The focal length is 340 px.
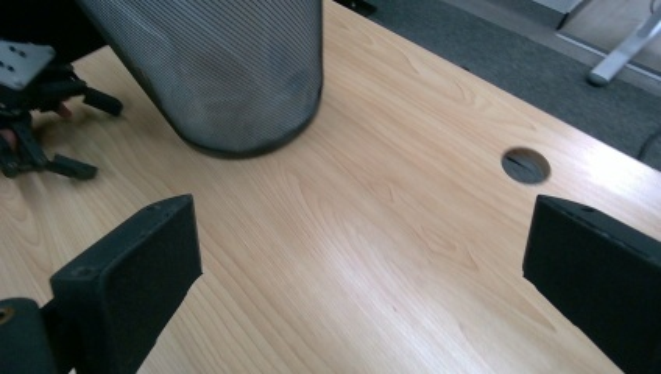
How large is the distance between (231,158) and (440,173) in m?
0.23

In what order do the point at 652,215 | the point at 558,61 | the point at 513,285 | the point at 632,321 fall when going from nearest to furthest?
the point at 632,321 → the point at 513,285 → the point at 652,215 → the point at 558,61

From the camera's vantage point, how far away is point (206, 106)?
314 mm

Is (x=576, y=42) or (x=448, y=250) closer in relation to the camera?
(x=448, y=250)

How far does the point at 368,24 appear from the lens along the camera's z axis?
0.50m

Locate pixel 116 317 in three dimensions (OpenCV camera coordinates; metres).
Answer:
(-0.037, 0.023, 0.059)

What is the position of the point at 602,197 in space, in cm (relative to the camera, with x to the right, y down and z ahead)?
(26.9, 1.0, 33.2)

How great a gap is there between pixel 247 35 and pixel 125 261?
9.61 inches

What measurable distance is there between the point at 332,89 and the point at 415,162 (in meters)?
0.15

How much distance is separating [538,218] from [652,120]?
151.7cm

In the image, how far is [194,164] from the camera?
0.38 metres

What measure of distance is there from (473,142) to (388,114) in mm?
100

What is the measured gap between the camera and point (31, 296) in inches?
12.13

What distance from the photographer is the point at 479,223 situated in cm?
32.4

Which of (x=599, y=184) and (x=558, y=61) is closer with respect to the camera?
(x=599, y=184)

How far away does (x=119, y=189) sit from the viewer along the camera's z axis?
1.203 ft

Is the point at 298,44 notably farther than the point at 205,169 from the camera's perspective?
No

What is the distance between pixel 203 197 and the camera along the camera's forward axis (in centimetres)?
35.6

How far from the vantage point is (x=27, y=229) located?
1.134ft

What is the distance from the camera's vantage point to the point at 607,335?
7.0 centimetres

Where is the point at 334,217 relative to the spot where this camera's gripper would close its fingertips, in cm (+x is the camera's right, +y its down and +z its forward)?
(-0.4, 2.4, 22.3)

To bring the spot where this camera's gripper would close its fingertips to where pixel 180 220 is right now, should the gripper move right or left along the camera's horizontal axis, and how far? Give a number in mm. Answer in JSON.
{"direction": "left", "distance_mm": 44}

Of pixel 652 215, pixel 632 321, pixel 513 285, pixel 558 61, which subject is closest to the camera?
pixel 632 321

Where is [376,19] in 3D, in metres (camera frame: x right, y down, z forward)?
(0.215, -0.773, 1.559)

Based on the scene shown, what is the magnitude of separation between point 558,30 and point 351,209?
5.254 feet

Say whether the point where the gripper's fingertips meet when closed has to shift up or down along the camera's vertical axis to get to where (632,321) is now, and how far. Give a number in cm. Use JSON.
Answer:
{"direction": "down", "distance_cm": 2.0}

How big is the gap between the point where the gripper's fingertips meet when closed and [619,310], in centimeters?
6.9
